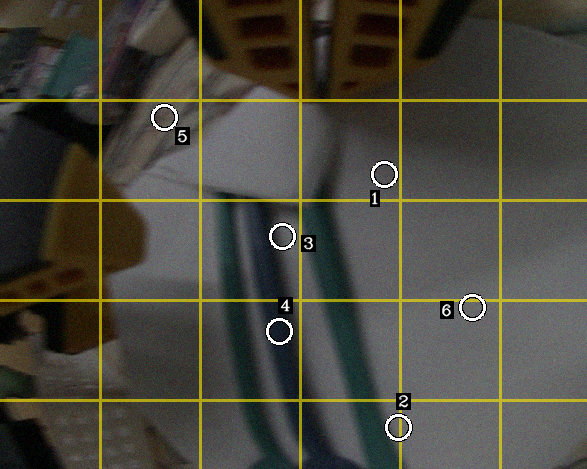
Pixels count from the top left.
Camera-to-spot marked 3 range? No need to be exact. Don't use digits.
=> Ninety-five millimetres
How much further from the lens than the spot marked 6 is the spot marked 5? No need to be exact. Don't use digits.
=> One hundred eleven millimetres
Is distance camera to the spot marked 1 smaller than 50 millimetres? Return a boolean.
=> False
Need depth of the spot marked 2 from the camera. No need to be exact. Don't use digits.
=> Sixty-eight millimetres
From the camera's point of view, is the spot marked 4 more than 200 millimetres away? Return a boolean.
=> False
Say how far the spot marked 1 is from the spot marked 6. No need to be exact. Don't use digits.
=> Forty millimetres
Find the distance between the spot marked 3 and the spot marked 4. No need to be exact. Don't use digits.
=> Twenty-nine millimetres
